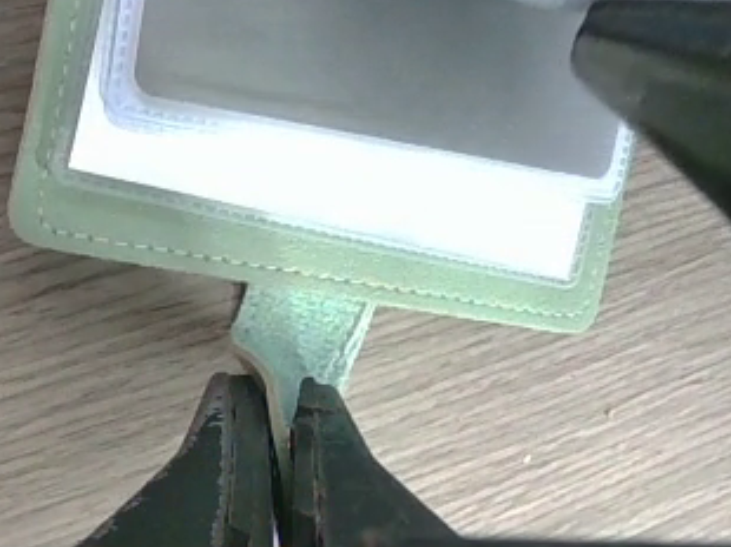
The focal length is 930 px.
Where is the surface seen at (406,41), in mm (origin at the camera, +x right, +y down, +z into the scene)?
(6, -34, 136)

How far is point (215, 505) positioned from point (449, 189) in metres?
0.08

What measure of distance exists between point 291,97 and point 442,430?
0.08 metres

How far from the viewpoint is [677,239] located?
7.71 inches

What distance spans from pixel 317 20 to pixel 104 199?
0.04 m

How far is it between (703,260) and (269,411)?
0.381ft

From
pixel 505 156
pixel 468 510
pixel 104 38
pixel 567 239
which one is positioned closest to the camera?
pixel 104 38

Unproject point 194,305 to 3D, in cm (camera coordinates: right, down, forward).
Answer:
(-2.9, 0.5, 15.3)

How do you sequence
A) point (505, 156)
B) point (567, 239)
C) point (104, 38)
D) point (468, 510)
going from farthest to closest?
point (468, 510), point (567, 239), point (505, 156), point (104, 38)

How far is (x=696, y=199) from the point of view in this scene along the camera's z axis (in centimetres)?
19.5

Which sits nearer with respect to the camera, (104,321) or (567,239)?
(104,321)

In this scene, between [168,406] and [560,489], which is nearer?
[168,406]

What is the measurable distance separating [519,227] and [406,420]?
43mm

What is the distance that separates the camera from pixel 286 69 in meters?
0.13

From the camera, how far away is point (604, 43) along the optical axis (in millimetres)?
110

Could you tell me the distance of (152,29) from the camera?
0.12 meters

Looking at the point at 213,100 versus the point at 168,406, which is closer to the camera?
the point at 213,100

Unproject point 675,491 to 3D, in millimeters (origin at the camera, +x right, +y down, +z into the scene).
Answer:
(71, 51, 218)

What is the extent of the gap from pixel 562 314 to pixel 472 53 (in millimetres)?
57

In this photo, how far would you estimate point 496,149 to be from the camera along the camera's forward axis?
0.483 feet

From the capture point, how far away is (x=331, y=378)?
0.539ft

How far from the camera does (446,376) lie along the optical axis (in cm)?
18.0

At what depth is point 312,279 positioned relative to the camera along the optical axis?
0.506 feet
